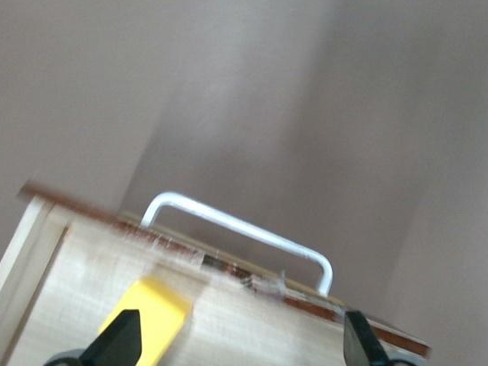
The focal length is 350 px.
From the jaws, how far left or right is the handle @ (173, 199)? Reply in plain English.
The sideways correction needed to align the end effector with the handle @ (173, 199) is 7.5 cm left.
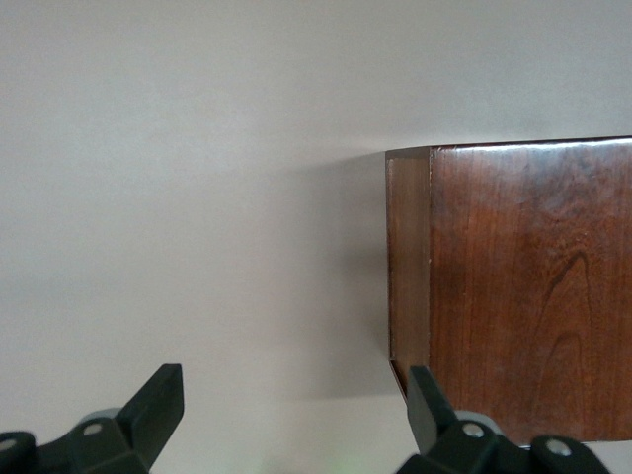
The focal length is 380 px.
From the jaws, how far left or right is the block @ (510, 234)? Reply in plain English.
The sideways correction needed to align the end effector with the block @ (510, 234) is 20.3 cm right.
